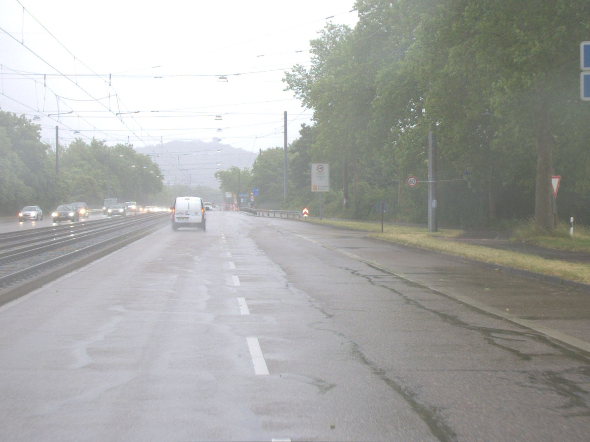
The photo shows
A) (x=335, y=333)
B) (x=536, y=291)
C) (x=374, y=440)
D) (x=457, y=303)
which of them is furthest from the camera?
(x=536, y=291)

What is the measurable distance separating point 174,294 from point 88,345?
23.6ft

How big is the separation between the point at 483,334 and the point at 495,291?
727 centimetres

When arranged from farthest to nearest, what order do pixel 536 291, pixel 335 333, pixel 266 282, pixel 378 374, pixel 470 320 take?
pixel 266 282 → pixel 536 291 → pixel 470 320 → pixel 335 333 → pixel 378 374

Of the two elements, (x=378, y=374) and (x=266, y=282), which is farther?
(x=266, y=282)

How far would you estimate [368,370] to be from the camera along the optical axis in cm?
1158

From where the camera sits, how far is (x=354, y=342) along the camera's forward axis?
13809 mm

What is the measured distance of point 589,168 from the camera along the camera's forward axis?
81.5ft

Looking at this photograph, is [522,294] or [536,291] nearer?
[522,294]

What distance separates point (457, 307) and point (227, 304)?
3451 millimetres

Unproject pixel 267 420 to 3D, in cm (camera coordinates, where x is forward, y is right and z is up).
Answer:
(893, -19, -140)

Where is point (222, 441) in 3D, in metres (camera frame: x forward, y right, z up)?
(8.17, -0.47, -1.42)

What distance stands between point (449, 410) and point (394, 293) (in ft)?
37.9

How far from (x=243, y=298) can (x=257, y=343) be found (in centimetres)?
643

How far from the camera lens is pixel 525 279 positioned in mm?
25335

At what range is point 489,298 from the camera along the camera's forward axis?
2035 centimetres

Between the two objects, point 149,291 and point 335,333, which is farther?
point 149,291

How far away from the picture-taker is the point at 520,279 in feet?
82.2

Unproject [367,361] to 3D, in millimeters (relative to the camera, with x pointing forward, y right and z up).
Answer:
(12270, 699, -1351)

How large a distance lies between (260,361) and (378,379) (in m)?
1.38

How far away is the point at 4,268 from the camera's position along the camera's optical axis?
31.1 metres

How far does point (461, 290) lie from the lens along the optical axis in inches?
871

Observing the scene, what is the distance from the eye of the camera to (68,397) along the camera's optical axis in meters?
9.86
